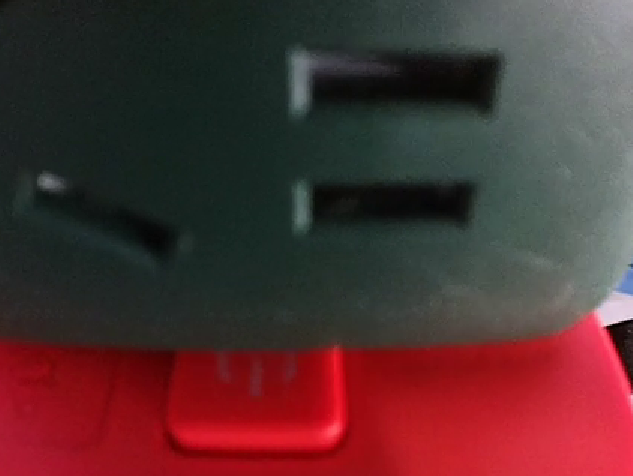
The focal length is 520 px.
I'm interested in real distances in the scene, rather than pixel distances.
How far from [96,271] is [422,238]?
0.034 metres

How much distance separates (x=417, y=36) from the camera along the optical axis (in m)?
0.039

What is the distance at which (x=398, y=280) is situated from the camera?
0.174ft

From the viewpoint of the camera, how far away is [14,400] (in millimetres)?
55

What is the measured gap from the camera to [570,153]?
46 mm

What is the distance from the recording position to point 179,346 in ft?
0.189

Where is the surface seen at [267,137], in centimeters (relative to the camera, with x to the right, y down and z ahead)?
(-0.4, -0.9, 4.4)

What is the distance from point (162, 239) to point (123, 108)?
0.048 feet

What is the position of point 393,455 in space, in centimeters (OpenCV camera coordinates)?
(0.9, 2.4, 5.3)

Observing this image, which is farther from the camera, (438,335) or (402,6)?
(438,335)

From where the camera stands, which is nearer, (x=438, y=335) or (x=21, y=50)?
(x=21, y=50)

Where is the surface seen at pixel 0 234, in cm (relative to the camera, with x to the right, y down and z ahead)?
(-3.3, 0.0, 4.7)

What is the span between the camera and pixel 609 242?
0.052m

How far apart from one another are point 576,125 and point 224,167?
0.109 feet

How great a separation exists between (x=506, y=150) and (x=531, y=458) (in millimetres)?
34

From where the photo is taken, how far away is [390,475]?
0.051 metres

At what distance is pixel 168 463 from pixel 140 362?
15 millimetres

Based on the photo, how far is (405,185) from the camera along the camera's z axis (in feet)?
0.156

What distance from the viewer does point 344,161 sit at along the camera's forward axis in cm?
4.5
